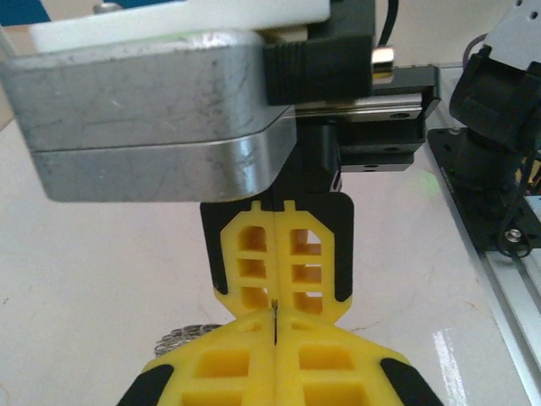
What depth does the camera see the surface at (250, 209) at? 112 millimetres
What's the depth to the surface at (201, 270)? 349 millimetres
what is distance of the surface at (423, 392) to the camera 54 millimetres
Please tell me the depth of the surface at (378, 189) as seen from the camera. 405 millimetres
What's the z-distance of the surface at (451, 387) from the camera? 253 millimetres
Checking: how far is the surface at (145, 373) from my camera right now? 61 millimetres
